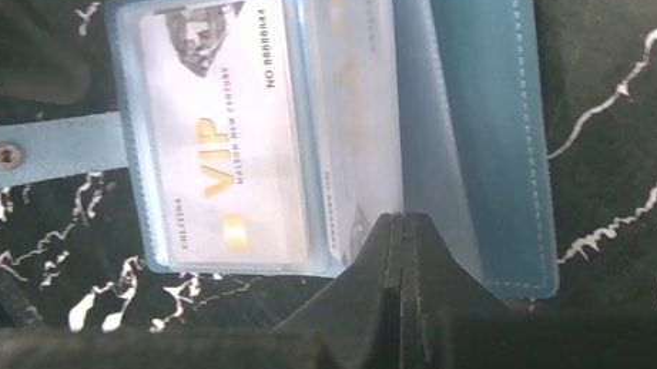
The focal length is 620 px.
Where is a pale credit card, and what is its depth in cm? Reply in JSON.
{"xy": [217, 57], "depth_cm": 19.8}
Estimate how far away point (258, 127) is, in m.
0.20
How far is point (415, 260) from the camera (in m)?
0.11
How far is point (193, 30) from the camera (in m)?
0.20
